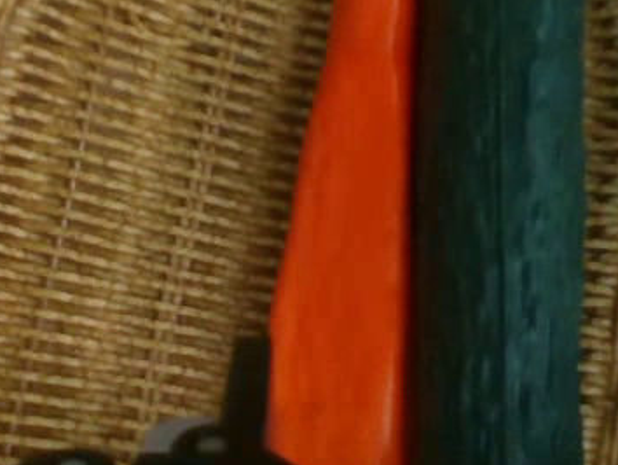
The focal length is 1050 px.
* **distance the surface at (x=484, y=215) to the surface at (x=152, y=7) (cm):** 11.1
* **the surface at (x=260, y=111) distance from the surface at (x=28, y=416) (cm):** 9.7
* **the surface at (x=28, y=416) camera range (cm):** 26.7
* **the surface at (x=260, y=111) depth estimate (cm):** 27.8
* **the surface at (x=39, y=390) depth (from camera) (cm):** 27.0
